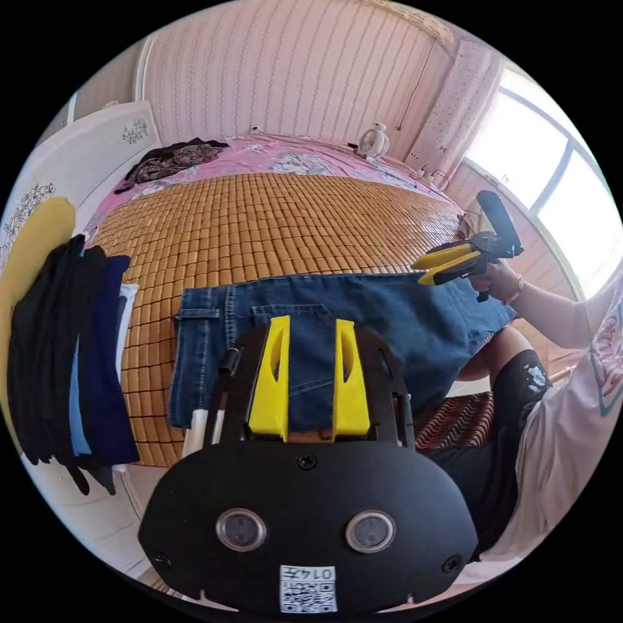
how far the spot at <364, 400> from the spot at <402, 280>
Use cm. 34.6
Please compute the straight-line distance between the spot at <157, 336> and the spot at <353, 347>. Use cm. 29.6
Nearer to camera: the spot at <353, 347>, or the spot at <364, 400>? spot at <364, 400>
